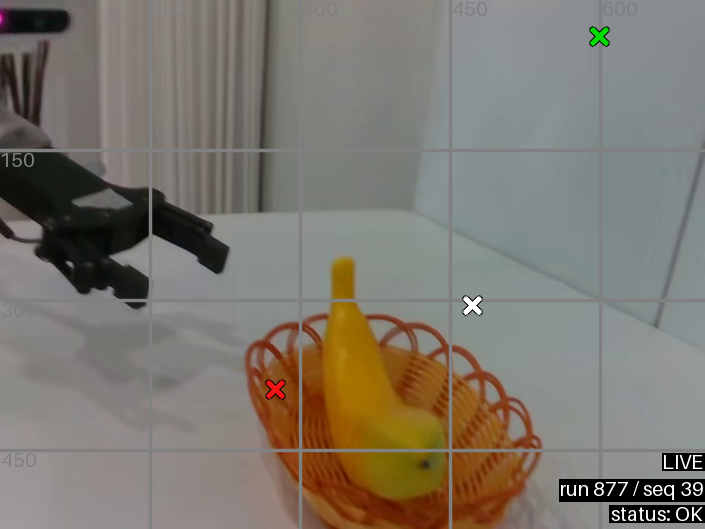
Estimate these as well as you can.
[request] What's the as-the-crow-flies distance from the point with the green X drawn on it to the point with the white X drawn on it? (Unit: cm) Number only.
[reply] 26.4
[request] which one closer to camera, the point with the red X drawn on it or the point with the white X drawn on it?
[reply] point with the red X drawn on it
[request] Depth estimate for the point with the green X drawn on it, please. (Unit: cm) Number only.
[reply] 59.4
